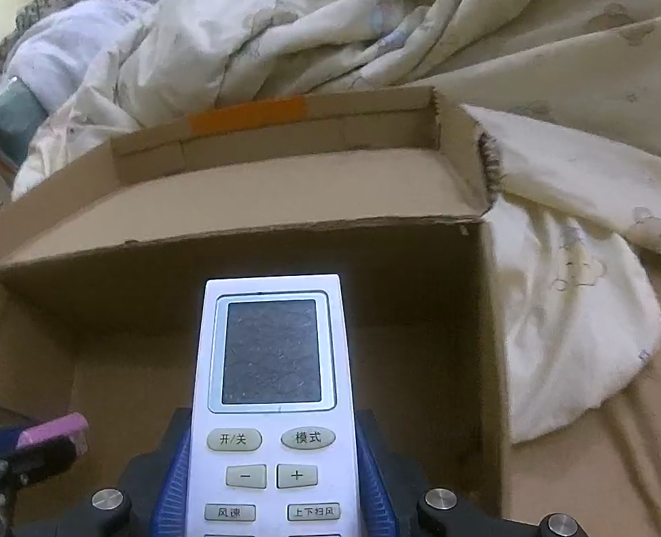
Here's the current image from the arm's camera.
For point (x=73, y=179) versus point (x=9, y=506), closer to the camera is point (x=9, y=506).
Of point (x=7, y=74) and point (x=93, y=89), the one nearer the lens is point (x=93, y=89).
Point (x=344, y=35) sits 13.3in from the camera.
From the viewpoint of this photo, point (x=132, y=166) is 13.8in away.
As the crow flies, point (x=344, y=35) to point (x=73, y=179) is 10.5in.
